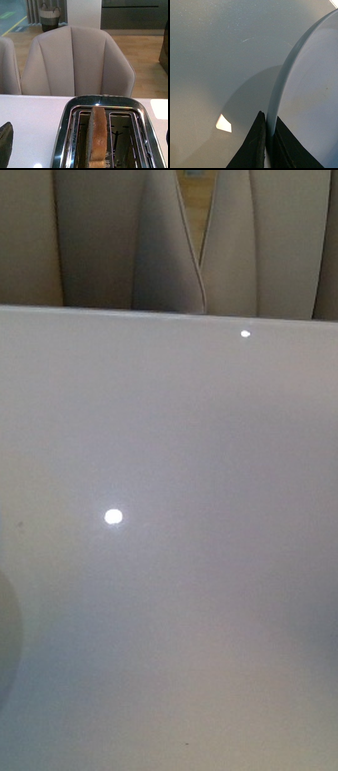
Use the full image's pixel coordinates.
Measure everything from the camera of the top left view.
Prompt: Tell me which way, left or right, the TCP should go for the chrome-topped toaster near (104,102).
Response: Right

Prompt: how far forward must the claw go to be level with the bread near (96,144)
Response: 8.5 cm

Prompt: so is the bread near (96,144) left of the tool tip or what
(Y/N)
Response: N

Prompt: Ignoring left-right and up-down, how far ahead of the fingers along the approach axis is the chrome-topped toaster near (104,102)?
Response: 21.7 cm

